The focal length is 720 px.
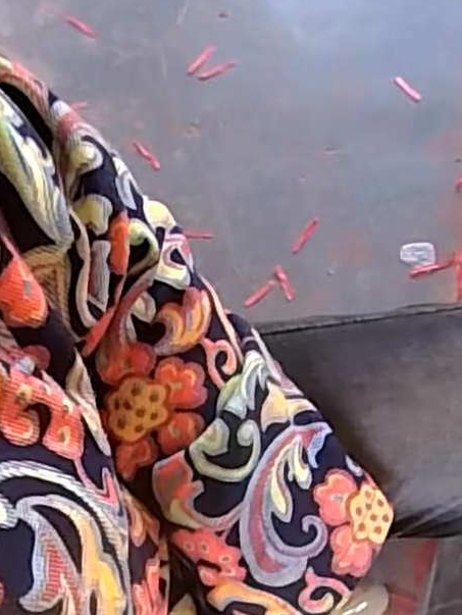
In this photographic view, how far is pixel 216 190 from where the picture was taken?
101.3 cm

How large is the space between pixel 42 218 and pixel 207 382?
0.418ft

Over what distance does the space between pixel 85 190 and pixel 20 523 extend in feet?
0.464

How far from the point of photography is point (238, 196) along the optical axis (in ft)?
3.299

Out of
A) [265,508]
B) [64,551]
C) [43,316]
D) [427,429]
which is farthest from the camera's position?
[427,429]

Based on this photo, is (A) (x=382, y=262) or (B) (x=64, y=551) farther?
(A) (x=382, y=262)

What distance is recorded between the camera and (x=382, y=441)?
1.282 ft

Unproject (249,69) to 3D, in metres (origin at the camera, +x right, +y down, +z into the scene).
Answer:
(0.028, -0.348, 1.101)

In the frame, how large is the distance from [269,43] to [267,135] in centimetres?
17.2

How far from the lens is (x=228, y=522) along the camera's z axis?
0.336 metres

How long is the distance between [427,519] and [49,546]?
28.4 centimetres

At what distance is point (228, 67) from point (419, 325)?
2.556 feet

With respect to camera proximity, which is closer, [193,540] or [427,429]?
[193,540]

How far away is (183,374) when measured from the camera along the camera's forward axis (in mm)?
334

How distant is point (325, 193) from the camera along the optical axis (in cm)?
100.1

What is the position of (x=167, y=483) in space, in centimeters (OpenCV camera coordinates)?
(-3.0, 8.3, 33.3)

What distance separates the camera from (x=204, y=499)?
336 millimetres

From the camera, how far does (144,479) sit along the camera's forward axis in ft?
1.115

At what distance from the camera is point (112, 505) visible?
243 millimetres

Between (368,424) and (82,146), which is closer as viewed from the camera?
(82,146)

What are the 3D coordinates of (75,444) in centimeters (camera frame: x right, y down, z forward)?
(-5.2, 4.6, 23.9)

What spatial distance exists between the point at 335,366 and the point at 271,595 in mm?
131

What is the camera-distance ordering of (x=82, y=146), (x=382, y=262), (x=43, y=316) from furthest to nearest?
(x=382, y=262) > (x=82, y=146) > (x=43, y=316)
